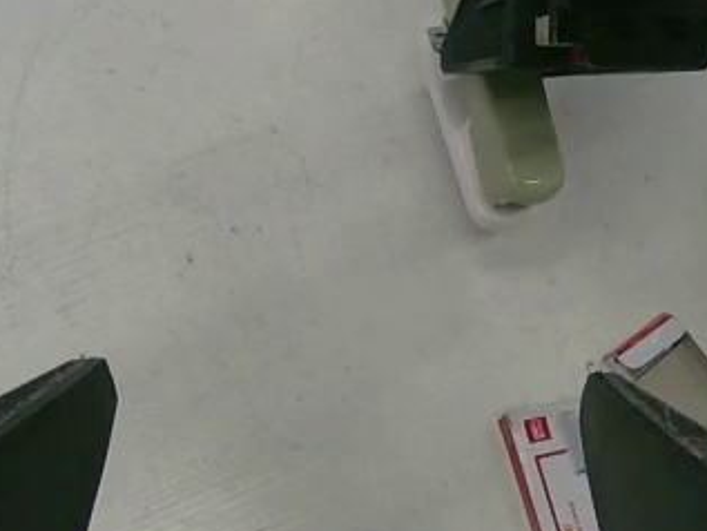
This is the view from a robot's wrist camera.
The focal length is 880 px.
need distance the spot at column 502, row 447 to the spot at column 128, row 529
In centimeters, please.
They're about 15.2 centimeters apart.
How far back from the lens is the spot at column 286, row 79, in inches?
It's 16.8 inches away.
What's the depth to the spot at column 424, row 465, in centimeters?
I'd estimate 35.4 centimeters.
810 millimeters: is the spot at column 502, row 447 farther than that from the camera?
No.
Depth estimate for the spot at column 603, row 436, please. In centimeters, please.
Depth: 13.4 centimeters.
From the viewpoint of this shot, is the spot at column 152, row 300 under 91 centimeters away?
Yes.
